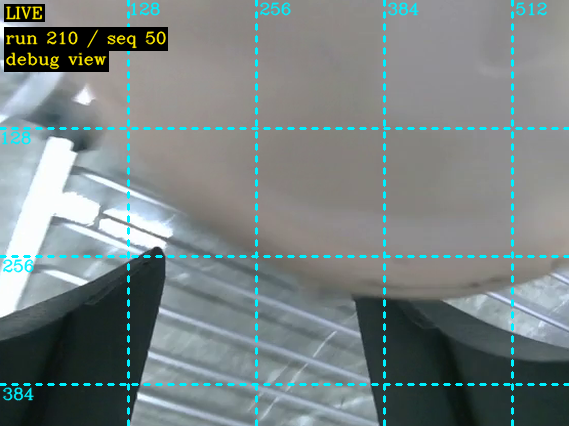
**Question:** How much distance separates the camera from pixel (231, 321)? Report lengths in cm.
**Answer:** 24.0 cm

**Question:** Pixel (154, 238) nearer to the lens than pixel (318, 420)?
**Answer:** yes

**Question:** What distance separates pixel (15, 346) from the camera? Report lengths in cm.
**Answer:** 6.6 cm

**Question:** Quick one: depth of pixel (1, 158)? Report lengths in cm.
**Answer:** 19.7 cm

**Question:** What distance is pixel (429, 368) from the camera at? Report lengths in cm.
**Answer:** 7.8 cm

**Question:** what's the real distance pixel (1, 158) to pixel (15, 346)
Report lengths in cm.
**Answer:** 17.1 cm

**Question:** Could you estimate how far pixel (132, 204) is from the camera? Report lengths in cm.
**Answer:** 21.3 cm

